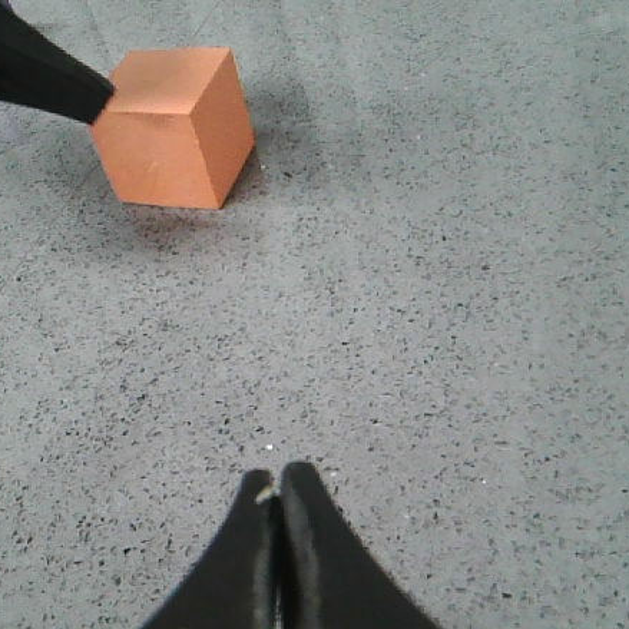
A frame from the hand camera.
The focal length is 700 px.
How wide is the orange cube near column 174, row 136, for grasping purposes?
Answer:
About 89 mm.
